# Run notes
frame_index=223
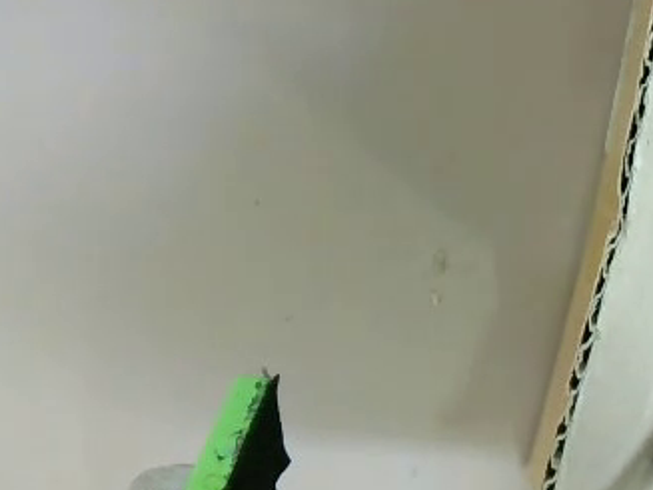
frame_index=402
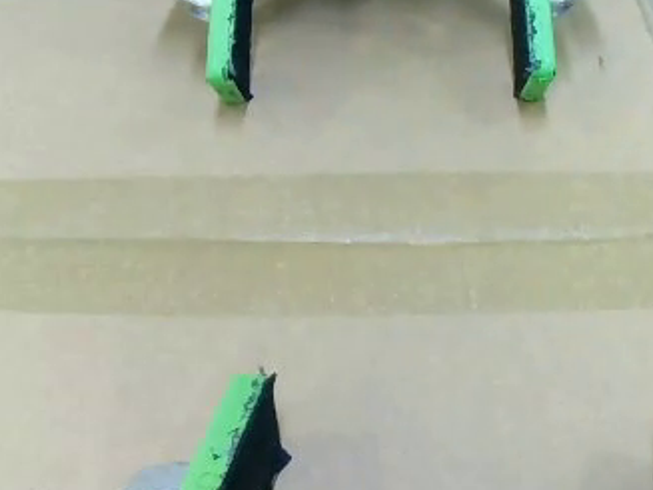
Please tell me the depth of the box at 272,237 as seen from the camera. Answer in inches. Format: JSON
{"result_in": 7.5}
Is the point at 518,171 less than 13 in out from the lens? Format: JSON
{"result": true}
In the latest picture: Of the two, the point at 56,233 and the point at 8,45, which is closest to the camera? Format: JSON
{"result": "point at 56,233"}
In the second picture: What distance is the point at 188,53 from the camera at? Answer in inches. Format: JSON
{"result_in": 9.4}
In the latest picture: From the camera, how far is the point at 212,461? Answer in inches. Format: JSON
{"result_in": 4.6}
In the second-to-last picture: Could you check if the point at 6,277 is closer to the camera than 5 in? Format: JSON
{"result": false}
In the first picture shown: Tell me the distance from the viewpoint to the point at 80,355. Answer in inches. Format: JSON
{"result_in": 10.5}
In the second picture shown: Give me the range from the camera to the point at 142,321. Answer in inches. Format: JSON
{"result_in": 7.0}
